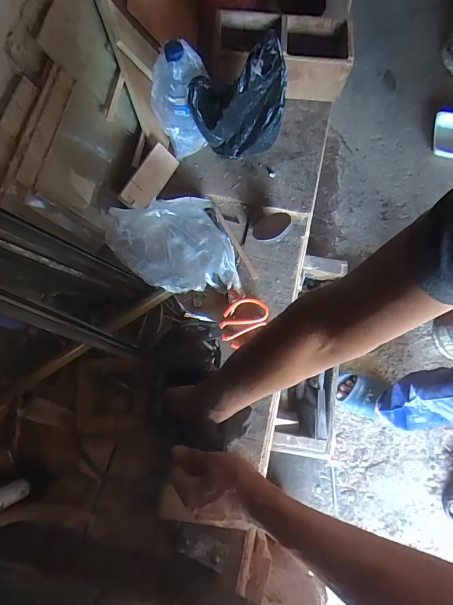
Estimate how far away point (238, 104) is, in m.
0.627
